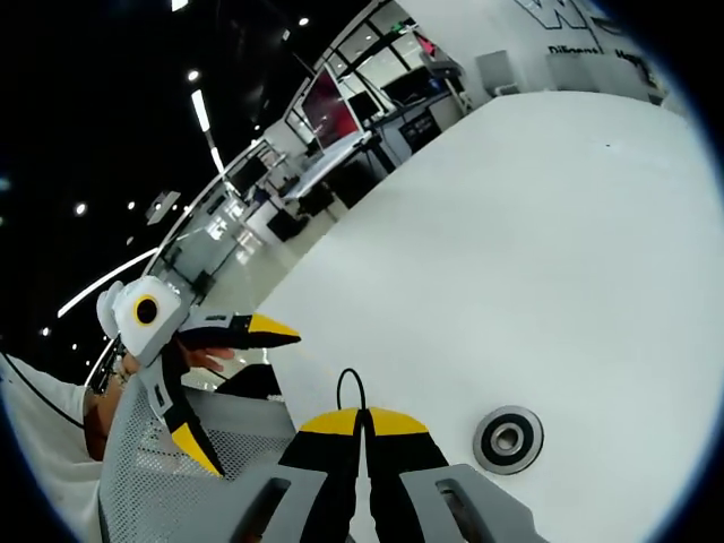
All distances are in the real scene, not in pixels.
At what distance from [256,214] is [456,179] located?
12.585ft

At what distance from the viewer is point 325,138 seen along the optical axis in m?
0.693

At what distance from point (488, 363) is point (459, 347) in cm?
2.8

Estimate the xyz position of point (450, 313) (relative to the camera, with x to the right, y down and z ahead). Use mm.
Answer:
(75, 20, 198)

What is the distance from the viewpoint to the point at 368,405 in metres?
0.186

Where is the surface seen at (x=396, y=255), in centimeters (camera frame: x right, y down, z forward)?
(4.1, -4.6, 30.5)

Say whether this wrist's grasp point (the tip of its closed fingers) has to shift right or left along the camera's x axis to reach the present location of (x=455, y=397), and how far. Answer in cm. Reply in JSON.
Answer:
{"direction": "right", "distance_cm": 6.0}

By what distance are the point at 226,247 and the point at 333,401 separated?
18.066 ft

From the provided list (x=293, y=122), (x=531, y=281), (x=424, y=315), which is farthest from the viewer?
(x=293, y=122)

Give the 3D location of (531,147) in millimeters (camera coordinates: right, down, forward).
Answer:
(285, -245, 281)

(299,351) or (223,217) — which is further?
(223,217)

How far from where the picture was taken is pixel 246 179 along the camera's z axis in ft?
9.999

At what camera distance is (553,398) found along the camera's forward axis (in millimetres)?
103

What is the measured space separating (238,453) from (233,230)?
5.482 meters

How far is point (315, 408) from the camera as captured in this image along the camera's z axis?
215 mm

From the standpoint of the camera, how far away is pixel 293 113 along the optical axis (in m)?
4.076

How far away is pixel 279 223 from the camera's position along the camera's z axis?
140.38 inches

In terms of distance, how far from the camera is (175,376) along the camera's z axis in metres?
0.163

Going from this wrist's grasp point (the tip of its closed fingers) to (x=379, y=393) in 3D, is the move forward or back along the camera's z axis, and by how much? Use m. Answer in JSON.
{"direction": "forward", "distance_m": 0.063}

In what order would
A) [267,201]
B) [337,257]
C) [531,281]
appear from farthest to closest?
[267,201] > [337,257] > [531,281]

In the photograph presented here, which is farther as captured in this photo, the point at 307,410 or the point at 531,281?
the point at 307,410

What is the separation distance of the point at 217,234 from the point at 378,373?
558.5 cm

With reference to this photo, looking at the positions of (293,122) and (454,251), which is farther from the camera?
(293,122)

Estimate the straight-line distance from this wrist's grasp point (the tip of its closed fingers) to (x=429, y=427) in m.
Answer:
0.057

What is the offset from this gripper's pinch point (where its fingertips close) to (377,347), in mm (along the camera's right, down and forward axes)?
(8, -7, 98)

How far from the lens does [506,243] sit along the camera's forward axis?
20.6 cm
